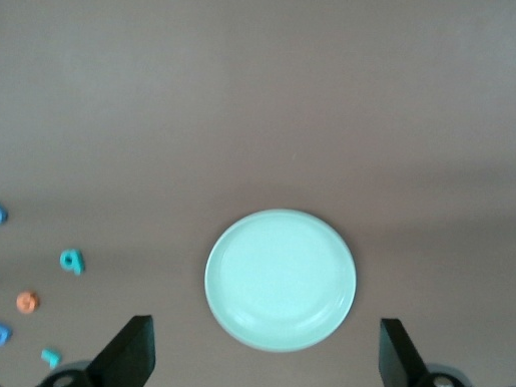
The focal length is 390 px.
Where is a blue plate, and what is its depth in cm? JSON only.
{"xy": [281, 272], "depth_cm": 52.9}
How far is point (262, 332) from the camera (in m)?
0.54
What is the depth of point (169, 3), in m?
0.46
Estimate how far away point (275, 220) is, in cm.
51.3
